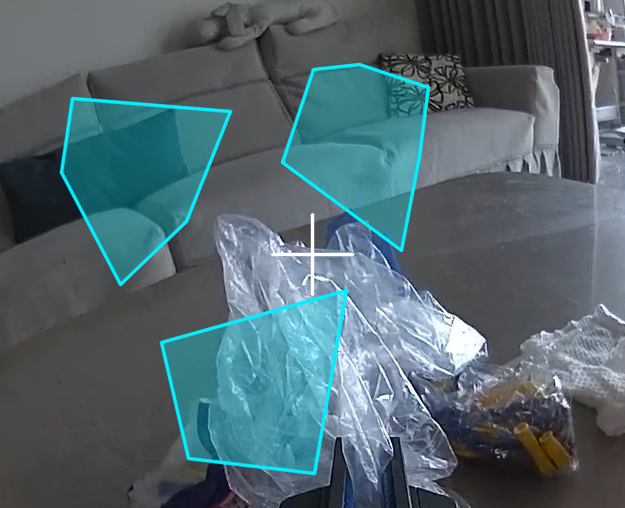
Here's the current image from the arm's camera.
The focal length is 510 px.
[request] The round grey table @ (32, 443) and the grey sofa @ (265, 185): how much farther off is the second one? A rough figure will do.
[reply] Approximately 1.02m.
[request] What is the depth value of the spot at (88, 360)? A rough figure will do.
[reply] Approximately 0.52m.
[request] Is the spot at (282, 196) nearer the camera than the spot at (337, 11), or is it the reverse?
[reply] The spot at (282, 196).
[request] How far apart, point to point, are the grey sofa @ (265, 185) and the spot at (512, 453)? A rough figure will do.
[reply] Approximately 1.23m.
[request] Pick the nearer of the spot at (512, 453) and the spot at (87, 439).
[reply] The spot at (512, 453).
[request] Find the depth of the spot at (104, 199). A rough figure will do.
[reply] Approximately 1.54m.
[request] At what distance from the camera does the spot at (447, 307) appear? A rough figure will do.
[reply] Approximately 0.46m.
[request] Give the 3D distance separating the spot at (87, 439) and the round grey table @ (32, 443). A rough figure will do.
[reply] Approximately 0.07m.
